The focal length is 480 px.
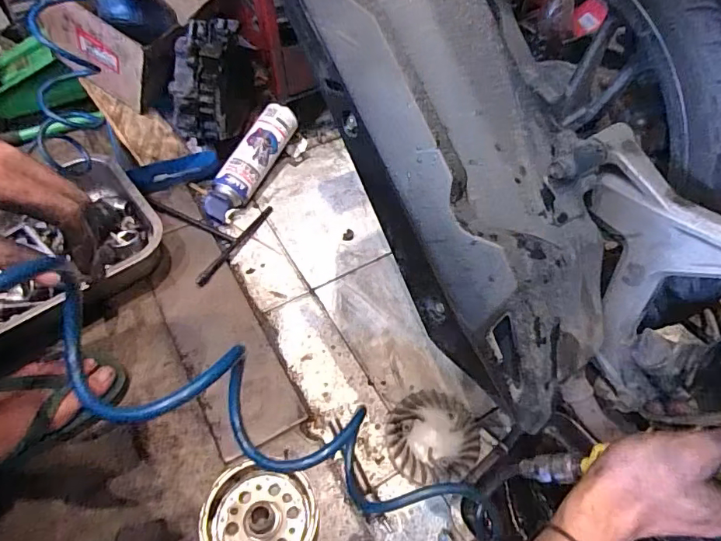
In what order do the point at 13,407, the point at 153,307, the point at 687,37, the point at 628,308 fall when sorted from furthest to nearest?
the point at 153,307 → the point at 13,407 → the point at 628,308 → the point at 687,37

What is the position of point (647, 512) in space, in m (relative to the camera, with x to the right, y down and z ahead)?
(0.184, 0.155, 0.303)

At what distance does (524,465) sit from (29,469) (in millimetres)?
560

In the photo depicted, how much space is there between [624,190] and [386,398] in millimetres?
414

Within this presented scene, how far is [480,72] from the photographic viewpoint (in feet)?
1.230

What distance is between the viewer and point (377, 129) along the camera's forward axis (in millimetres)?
356

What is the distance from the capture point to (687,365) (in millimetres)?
402

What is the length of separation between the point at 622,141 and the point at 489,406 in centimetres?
41.2

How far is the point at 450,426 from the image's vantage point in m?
0.625

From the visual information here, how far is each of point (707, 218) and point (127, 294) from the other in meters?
0.724

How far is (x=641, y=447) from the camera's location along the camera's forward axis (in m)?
0.306

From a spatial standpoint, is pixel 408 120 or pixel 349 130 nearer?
pixel 408 120

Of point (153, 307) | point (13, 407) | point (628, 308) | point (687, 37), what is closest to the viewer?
point (687, 37)

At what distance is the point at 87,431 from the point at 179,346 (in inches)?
5.87

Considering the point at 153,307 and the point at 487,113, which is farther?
the point at 153,307

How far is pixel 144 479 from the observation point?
0.587 meters

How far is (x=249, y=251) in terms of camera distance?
80.2cm

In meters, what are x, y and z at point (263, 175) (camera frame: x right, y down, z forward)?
(-0.170, -0.169, 0.860)

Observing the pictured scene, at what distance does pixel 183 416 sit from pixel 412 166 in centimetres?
46.8

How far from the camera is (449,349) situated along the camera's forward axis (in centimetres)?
39.2

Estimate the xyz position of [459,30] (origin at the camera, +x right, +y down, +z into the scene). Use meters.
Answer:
(0.078, -0.188, 0.376)

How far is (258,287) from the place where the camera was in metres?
0.767

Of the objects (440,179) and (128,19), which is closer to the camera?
(440,179)
